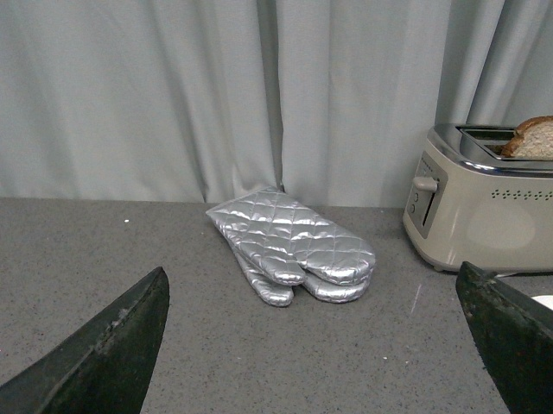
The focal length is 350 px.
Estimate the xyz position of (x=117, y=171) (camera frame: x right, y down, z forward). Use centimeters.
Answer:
(-29.8, -7.7, 64.7)

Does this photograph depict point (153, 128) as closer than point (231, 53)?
No

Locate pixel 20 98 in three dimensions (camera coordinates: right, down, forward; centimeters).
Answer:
(-42.9, -19.0, 57.3)

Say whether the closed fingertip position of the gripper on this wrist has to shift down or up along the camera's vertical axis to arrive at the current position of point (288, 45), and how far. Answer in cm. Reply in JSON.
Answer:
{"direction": "up", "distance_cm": 26.3}

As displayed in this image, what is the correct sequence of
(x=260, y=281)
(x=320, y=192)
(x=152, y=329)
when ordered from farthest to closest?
(x=320, y=192) → (x=260, y=281) → (x=152, y=329)

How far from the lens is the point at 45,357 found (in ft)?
0.21

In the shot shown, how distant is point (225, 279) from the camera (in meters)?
0.50

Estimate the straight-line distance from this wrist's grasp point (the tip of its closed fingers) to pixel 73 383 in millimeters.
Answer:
63

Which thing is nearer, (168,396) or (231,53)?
(168,396)

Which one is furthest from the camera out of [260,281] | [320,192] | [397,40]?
[320,192]

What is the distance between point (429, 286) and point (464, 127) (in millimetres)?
255

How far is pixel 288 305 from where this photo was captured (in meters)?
0.46

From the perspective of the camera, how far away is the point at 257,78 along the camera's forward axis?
0.54 meters

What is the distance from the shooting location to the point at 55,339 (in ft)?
1.33

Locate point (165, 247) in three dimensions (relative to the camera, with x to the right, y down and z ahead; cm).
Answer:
(-18.0, 5.7, 56.1)

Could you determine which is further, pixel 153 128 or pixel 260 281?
pixel 153 128

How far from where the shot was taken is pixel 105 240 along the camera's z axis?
0.57 m

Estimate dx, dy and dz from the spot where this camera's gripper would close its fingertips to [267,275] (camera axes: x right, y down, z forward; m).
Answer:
(-0.022, 0.066, 0.356)

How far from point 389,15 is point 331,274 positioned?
15.08 inches

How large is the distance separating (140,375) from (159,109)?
1.858ft

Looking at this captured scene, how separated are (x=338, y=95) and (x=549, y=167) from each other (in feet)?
1.01

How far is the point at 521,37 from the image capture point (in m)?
0.52

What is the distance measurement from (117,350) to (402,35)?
569 millimetres

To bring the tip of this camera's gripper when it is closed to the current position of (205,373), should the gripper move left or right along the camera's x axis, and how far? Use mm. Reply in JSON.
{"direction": "left", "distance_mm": 88}

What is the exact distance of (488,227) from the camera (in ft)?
1.50

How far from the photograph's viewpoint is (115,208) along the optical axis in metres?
0.65

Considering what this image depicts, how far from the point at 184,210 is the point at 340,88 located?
357 mm
